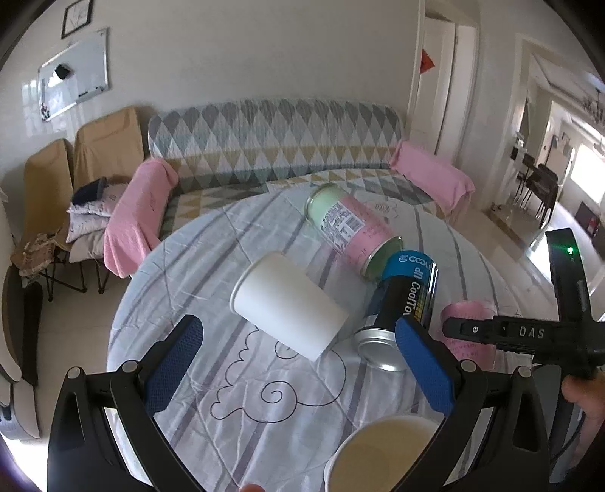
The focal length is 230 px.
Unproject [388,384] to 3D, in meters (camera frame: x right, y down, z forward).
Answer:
(0.084, 0.124, 0.176)

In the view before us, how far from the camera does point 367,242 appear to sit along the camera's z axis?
0.240 meters

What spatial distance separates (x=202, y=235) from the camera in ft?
1.032

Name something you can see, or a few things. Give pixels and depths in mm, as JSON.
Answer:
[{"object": "white cup", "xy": [287, 302], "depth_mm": 178}]

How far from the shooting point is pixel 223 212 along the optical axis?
36.1 cm

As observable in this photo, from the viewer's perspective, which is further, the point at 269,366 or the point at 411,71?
the point at 411,71

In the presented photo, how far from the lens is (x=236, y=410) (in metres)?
0.155

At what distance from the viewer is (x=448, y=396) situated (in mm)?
54

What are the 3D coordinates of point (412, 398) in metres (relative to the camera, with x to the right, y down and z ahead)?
(0.106, 0.137, 0.163)

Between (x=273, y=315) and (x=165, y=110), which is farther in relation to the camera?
(x=165, y=110)

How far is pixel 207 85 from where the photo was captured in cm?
99.3

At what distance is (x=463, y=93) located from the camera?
4.996 feet

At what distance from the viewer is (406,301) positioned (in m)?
0.176

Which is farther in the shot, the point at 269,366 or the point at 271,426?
the point at 269,366

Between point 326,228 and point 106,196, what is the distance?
3.801ft

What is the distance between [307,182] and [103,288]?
1.351m

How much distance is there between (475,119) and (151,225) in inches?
112.14

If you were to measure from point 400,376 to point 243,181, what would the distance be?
1193mm
